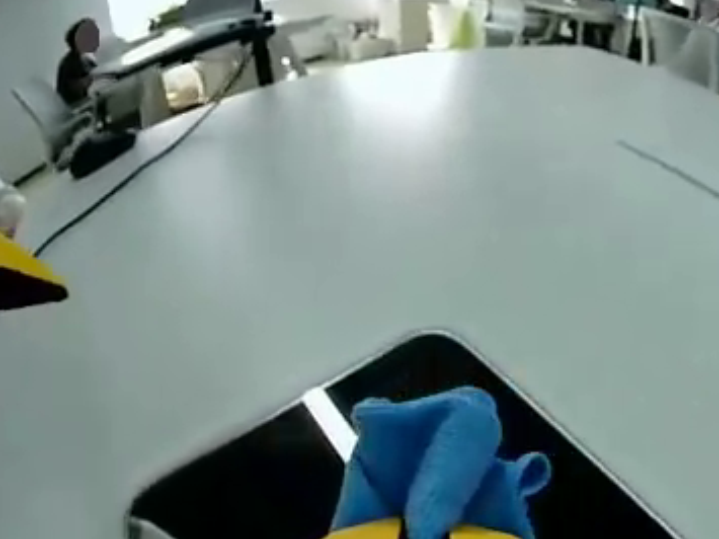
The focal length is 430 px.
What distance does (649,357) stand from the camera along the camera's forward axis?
158mm

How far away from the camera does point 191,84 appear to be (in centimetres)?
336.8

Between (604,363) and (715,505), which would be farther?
(604,363)

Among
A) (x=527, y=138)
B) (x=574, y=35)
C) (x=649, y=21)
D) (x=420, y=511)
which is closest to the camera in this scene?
(x=420, y=511)

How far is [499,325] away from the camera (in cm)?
18.5

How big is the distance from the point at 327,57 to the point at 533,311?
5067mm

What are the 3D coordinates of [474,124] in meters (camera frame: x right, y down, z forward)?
(0.107, -0.143, 0.387)

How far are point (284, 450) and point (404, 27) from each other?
15.527 feet

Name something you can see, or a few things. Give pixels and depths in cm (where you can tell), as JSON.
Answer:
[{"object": "dark cable", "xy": [130, 183]}, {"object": "cloth", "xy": [426, 454], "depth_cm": 10.7}]

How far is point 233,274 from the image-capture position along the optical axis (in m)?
0.238

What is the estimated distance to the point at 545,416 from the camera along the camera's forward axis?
14.0 centimetres

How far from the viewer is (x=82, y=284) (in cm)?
25.9

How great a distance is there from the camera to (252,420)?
15.7 centimetres

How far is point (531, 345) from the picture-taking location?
0.173 m

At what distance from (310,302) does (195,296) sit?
0.070 metres

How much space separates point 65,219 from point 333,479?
1.268 ft

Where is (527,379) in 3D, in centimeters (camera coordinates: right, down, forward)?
(6.8, 4.4, 16.0)

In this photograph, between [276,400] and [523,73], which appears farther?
[523,73]
